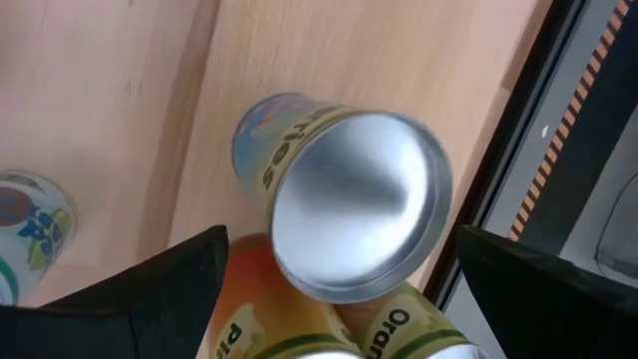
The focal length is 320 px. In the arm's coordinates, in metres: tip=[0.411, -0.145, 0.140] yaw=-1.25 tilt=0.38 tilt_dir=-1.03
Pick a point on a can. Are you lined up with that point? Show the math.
Can: at (38, 217)
Spot straight below the gripper: (262, 158)
Gap right in the image ≈ -0.123 m
Gap up in the image ≈ -0.014 m
Image right, in the arm's axes = (cos(yaw), sin(yaw)) = (cos(-1.25), sin(-1.25)) = (0.315, -0.949)
Image up, in the arm's axes = (-sin(yaw), cos(yaw)) = (0.949, 0.315)
Move = gap right × image right + gap up × image up = -0.123 × (0.315, -0.949) + (-0.014) × (0.949, 0.315) = (-0.052, 0.112) m
Target = tip + move = (0.411, -0.145) + (-0.052, 0.112) = (0.359, -0.033) m
Length of the move = √((-0.052)² + 0.112²) = 0.123 m
Lined up (within 0.02 m)? 0.123 ≥ 0.02, so no
